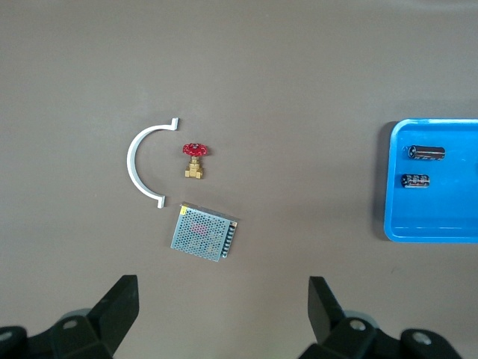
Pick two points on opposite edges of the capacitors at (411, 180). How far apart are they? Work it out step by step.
True span ≈ 5.5 cm
Opposite edges: (401, 180), (429, 180)
Span in the image = 429 − 401 = 28 px
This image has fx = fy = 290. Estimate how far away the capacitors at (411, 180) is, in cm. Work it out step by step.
Depth = focal length × true span / span in the image = 290 × 5.5 / 28 = 57.0 cm
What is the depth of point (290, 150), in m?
0.63
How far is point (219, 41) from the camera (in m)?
0.61
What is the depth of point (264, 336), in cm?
69.7
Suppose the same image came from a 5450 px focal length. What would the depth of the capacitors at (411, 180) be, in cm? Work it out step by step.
Depth = focal length × true span / span in the image = 5450 × 5.5 / 28 = 1070.5 cm
